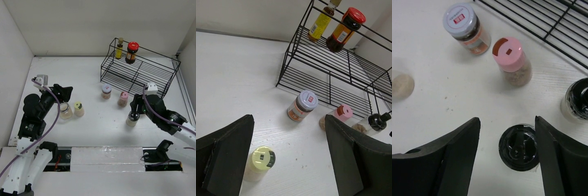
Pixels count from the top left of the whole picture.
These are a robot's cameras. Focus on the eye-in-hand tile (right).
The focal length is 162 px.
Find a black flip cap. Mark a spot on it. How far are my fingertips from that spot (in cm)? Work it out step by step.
Where the fingertips would meet: at (507, 120), depth ≈ 14.9 cm
Black flip cap: at (519, 147), depth ≈ 20.5 cm
Ahead = object depth - fingertip depth = 20.5 - 14.9 = 5.6 cm
Right of the fingertips ≈ 1.4 cm
Down from the fingertips ≈ 4.2 cm
Total distance = sqrt(ahead^2 + right^2 + down^2) = sqrt(5.6^2 + 1.4^2 + 4.2^2) = 7.1 cm
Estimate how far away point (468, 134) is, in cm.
11.1
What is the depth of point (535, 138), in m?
0.205
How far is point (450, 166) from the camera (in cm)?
8.0
